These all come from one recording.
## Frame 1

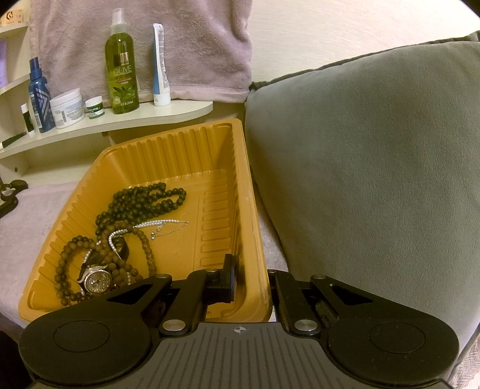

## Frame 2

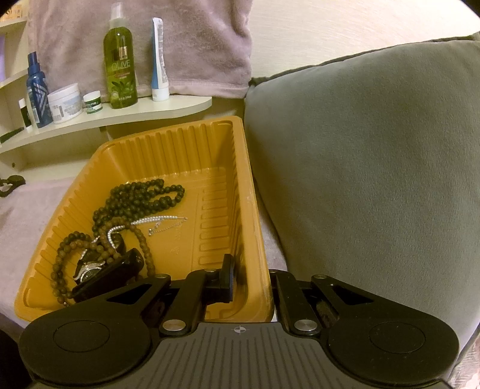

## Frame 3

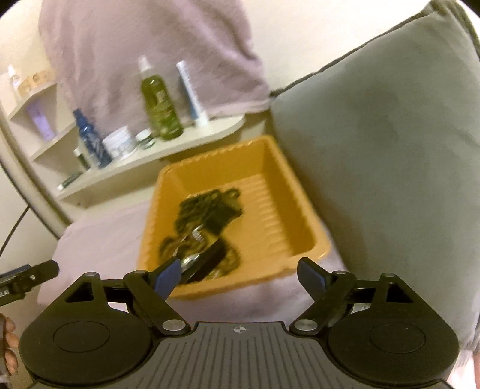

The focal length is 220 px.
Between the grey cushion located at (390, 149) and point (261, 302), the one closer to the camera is the grey cushion located at (390, 149).
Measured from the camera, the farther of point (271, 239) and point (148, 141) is point (148, 141).
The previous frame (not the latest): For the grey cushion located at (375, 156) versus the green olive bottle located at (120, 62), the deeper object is the green olive bottle.
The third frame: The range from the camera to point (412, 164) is sixteen centimetres.
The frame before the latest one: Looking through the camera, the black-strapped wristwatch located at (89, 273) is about sixteen centimetres away.
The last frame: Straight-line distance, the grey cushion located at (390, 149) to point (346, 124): six centimetres.
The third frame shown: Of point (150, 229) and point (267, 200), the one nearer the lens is point (150, 229).
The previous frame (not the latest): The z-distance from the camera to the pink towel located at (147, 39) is twenty-five centimetres.
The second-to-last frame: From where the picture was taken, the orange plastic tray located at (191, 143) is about twenty-eight centimetres away.
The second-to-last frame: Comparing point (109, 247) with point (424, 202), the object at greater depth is point (109, 247).
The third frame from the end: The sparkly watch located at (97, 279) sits sixteen centimetres from the camera.
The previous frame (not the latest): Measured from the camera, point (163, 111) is twenty-eight centimetres away.
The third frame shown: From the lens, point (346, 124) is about twenty-two centimetres away.
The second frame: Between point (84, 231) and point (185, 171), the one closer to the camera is point (84, 231).
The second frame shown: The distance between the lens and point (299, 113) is twenty centimetres.
